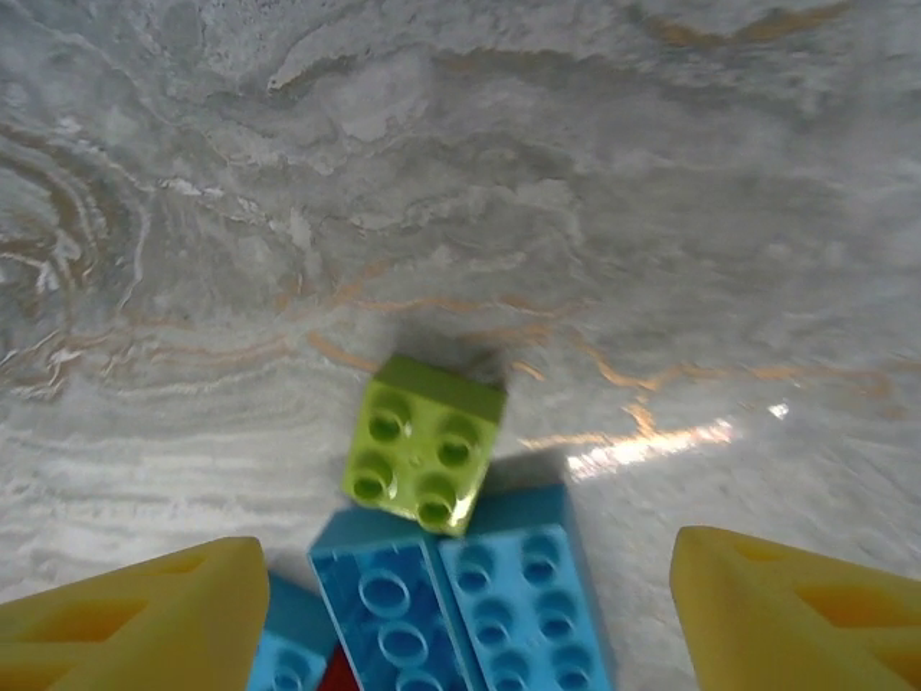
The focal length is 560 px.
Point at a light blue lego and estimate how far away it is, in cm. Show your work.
Pixel: (515, 567)
Edges: (464, 616), (589, 582)
Span in the image = √((589 - 464)² + (616 - 582)²) = 130 px
True span ≈ 3.2 cm
Depth = focal length × true span / span in the image = 560 × 3.2 / 130 = 13.8 cm
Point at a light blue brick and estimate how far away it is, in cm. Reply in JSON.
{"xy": [298, 632], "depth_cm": 15.8}
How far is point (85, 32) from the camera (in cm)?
13.3
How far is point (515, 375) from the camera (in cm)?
14.0
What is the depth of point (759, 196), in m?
0.12
